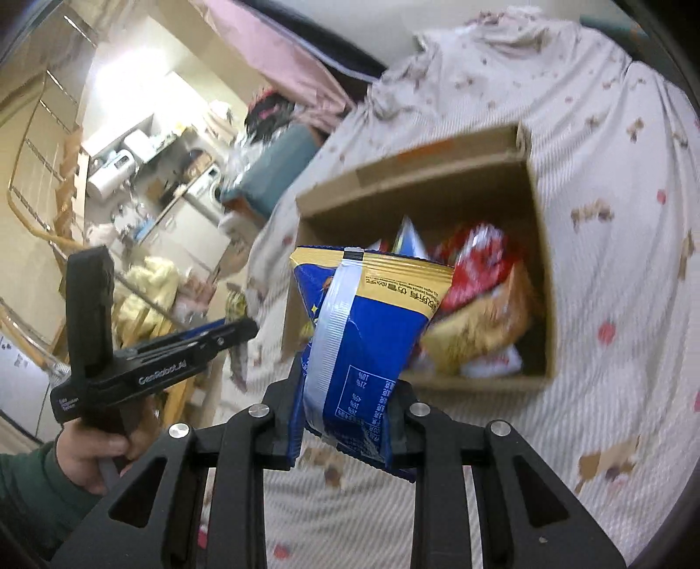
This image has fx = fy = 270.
If you stretched a string from the point at (228, 447) straight to the point at (172, 179), how long would it be? about 3.37 m
How far from the camera would you say the point at (158, 284) is? about 1.86 m
Does the point at (228, 447) lie farther from the camera than the point at (219, 108)? no
The point at (512, 317) is how far from the camera? about 0.18 m
Looking at this photo, what's the depth of the point at (172, 179)? about 2.49 m
